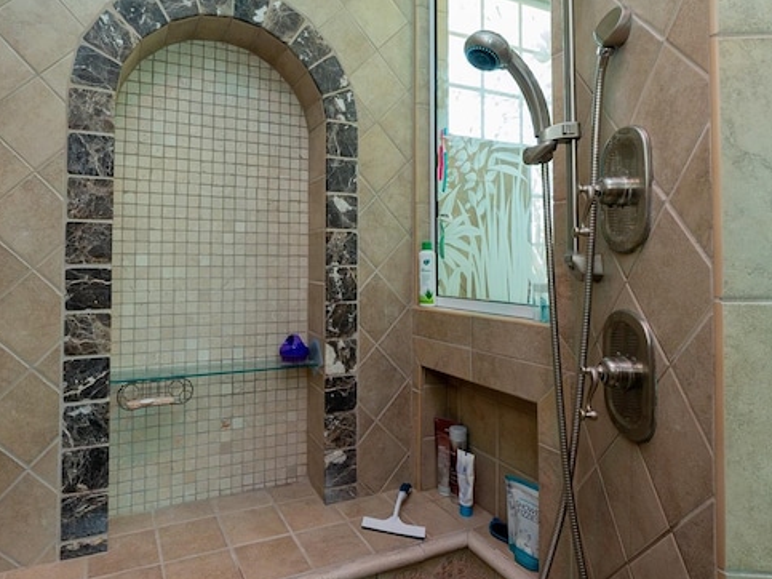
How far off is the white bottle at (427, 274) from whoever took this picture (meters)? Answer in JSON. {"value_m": 1.41}
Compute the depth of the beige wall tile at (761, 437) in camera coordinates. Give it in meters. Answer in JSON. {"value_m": 0.70}
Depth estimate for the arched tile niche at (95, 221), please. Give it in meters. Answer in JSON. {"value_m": 1.16}
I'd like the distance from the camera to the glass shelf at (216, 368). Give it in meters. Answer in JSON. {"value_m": 1.36}
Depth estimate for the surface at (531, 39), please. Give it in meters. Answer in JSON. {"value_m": 1.27}
